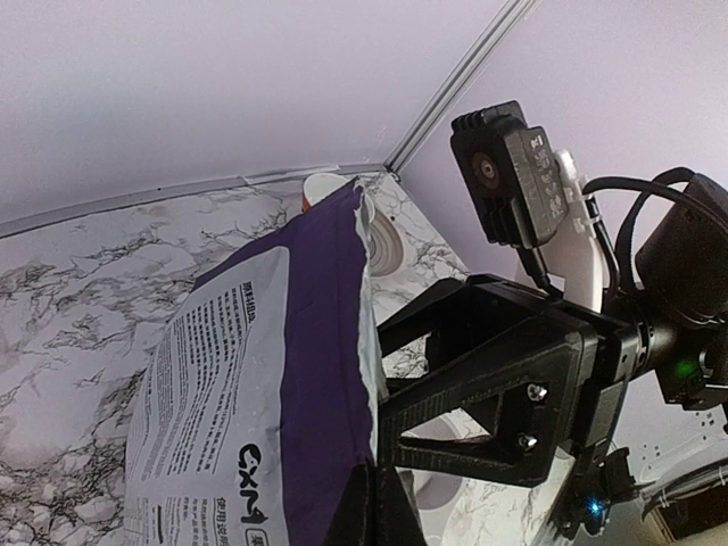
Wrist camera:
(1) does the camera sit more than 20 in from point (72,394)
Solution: No
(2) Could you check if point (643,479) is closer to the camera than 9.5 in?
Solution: No
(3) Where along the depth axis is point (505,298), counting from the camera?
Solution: 6.0 in
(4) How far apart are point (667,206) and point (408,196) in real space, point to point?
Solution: 21.9 in
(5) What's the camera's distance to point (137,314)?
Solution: 14.7 in
